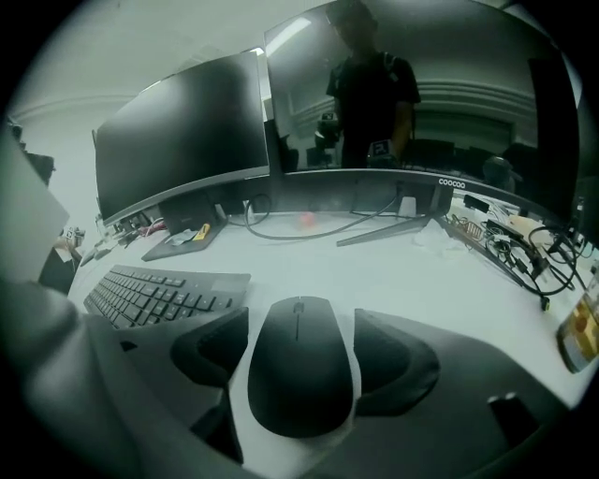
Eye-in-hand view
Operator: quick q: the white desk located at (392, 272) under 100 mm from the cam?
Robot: no
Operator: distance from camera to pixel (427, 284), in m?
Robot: Pixel (427, 284) sits about 0.128 m away.
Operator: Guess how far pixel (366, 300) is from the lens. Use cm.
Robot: Pixel (366, 300) sits about 13.0 cm away.
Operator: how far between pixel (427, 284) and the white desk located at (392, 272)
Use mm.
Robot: Just about 45 mm.
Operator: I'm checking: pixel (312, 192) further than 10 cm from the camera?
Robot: yes
